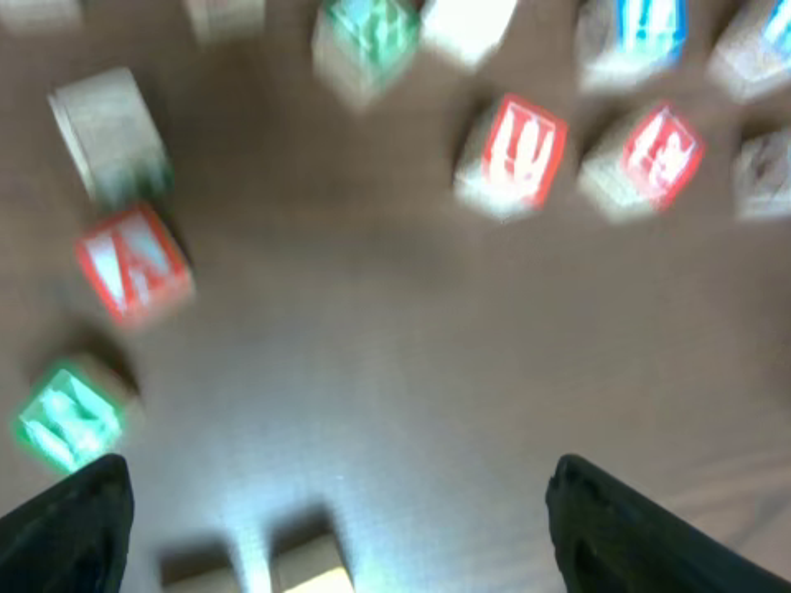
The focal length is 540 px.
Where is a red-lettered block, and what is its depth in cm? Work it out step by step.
Pixel: (137, 270)
Endpoints: (96, 290), (175, 242)
Apparent size = √((175 - 96)² + (290 - 242)²) = 92 px
True size ≈ 3.1 cm
Depth = focal length × true size / apparent size = 540 × 3.1 / 92 = 18.2 cm
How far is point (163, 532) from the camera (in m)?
0.213
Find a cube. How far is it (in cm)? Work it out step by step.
Pixel: (518, 139)
Endpoints: (486, 212), (534, 108)
Apparent size = √((534 - 486)² + (212 - 108)²) = 115 px
True size ≈ 4.8 cm
Depth = focal length × true size / apparent size = 540 × 4.8 / 115 = 22.5 cm
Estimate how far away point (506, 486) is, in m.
0.238
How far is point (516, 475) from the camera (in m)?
0.239
